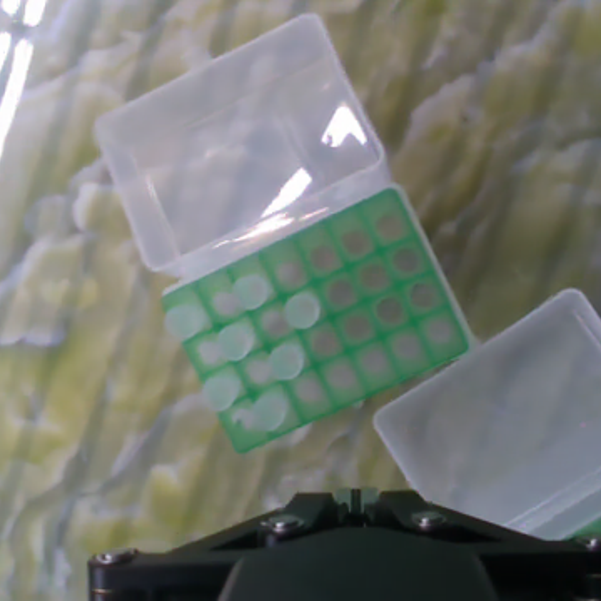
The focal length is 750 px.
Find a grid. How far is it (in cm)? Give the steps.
Location: (323, 319)
Edge pixels: (200, 377), (434, 267)
Apparent span = sqrt((434 - 200)^2 + (377 - 267)^2) = 259 px
Physical span ≈ 11.7 cm
Distance = focal length * physical span / apparent span = 750 * 11.7 / 259 = 33.9 cm
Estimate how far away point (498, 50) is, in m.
0.456
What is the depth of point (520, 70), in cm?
45.7
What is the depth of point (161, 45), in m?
0.463
